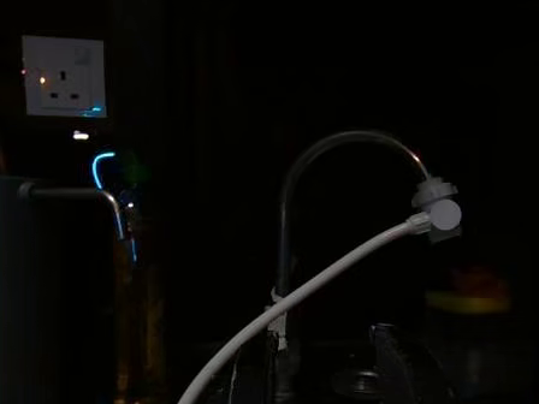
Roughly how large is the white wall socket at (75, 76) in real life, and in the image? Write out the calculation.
Real size ≈ 8.2 cm
Edge pixels: (24, 76), (104, 76)
Apparent size = 104 − 24 = 80 px
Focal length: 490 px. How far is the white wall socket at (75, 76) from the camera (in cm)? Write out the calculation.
Depth = focal length × real size / apparent size = 490 × 8.2 / 80 = 50.2 cm
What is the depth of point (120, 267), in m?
0.491
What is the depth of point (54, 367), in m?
0.467
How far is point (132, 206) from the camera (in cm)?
49.3
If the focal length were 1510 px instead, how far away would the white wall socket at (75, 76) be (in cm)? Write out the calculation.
Depth = focal length × real size / apparent size = 1510 × 8.2 / 80 = 154.8 cm
